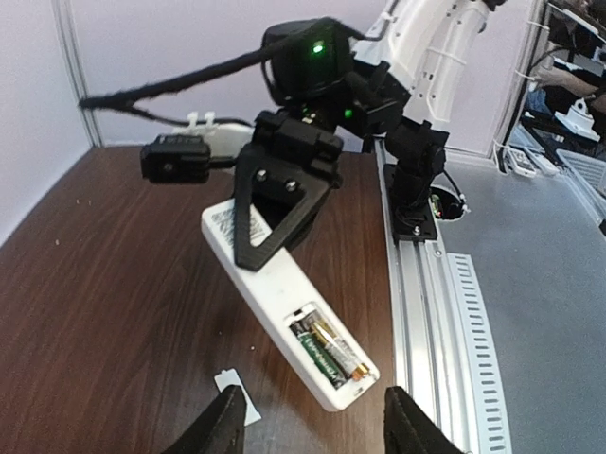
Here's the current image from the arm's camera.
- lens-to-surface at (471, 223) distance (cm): 48.3
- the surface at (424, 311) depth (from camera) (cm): 36.6
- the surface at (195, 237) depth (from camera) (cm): 44.8
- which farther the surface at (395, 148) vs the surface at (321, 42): surface at (395, 148)
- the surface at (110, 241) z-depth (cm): 43.6
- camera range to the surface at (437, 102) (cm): 37.1
